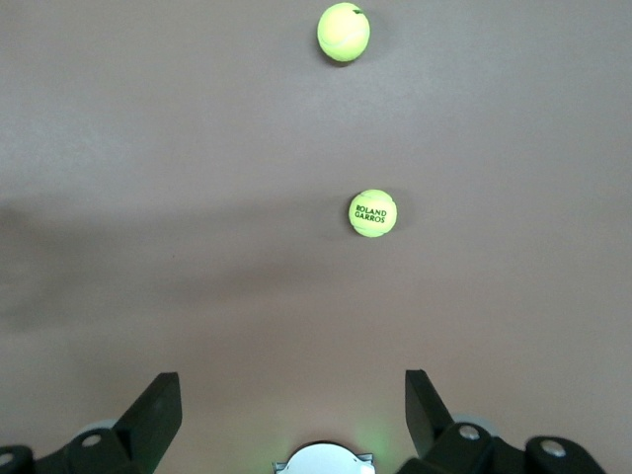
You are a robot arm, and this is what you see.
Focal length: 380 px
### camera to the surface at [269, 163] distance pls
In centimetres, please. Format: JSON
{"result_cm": 56.9}

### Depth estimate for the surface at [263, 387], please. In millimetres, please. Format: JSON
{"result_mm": 670}

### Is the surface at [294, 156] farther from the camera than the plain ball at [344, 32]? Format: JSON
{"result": true}

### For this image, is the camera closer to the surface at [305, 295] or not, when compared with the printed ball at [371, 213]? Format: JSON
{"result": false}

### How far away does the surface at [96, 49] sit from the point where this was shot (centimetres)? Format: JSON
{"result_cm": 53.1}

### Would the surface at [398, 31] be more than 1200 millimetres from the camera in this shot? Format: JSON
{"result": false}

